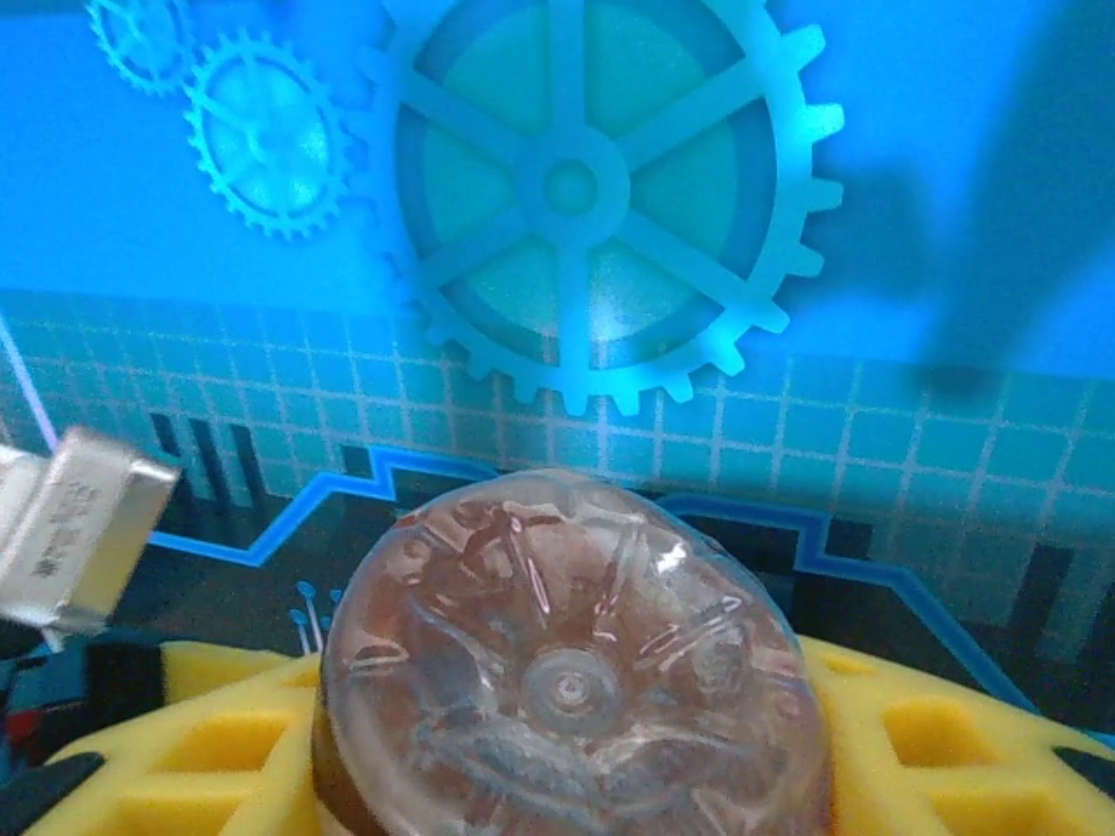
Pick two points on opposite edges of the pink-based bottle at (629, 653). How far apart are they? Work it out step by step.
True size ~ 5.1 cm
Opposite edges: (326, 653), (798, 653)
Size in the image = 798 - 326 = 472 px
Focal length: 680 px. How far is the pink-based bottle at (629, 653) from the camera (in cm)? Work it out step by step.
Depth = focal length * true size / size in the image = 680 * 5.1 / 472 = 7.3 cm
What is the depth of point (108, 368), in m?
0.581
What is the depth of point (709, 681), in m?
0.070
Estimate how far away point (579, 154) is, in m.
0.380
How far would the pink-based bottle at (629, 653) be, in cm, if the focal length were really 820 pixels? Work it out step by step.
Depth = focal length * true size / size in the image = 820 * 5.1 / 472 = 8.9 cm
